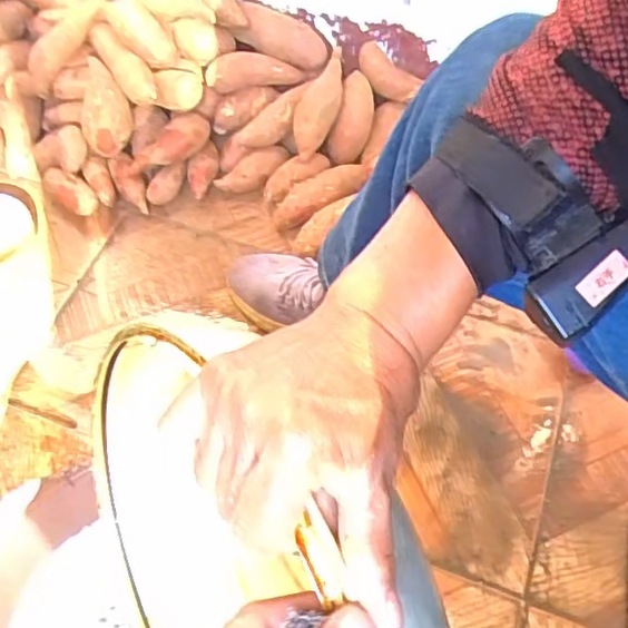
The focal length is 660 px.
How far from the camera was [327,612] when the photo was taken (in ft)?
0.88

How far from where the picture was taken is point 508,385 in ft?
2.52

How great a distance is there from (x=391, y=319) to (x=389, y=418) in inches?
1.80

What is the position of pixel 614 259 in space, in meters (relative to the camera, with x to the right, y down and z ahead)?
(0.131, -0.023, 0.289)

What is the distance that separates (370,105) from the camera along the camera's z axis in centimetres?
88.8

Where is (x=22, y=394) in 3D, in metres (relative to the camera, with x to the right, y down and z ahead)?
(-0.332, 0.092, 0.757)

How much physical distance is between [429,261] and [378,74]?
2.228ft

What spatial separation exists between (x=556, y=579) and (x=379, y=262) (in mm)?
497

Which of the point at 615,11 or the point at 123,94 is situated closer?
the point at 615,11

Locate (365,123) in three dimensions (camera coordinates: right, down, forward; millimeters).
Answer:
(70, -258, 899)

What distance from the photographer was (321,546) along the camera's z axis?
27.6cm

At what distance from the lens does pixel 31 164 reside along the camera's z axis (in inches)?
35.97

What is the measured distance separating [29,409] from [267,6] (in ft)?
2.04

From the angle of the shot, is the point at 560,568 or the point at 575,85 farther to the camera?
the point at 560,568

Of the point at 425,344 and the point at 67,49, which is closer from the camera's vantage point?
the point at 425,344

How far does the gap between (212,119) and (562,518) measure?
0.66 m

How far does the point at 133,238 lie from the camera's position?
0.88m

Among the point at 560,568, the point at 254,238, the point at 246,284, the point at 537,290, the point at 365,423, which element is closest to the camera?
the point at 365,423

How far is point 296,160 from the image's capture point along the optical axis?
88.8cm

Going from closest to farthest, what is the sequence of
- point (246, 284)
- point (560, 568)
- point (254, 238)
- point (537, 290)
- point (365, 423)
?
point (365, 423)
point (537, 290)
point (560, 568)
point (246, 284)
point (254, 238)

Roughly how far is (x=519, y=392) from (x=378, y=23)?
0.52m

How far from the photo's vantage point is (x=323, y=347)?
0.941ft

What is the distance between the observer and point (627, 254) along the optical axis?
290mm
